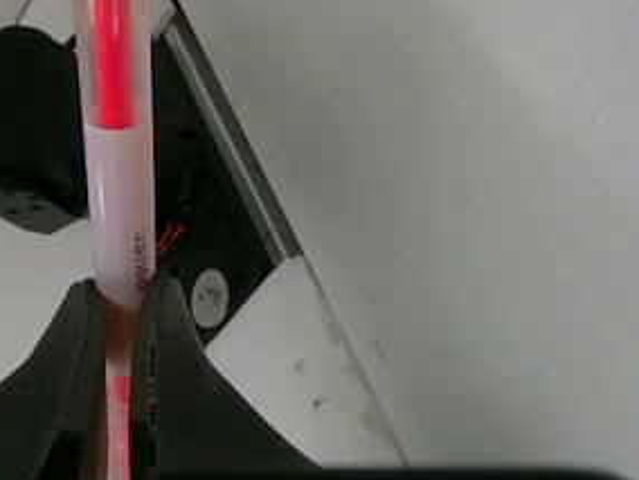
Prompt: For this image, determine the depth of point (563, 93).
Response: 0.328m

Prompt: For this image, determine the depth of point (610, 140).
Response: 0.311m

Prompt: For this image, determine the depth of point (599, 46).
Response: 0.321m

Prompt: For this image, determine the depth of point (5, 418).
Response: 0.085m

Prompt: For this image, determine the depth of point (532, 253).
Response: 0.326m

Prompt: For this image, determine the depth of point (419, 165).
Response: 0.371m

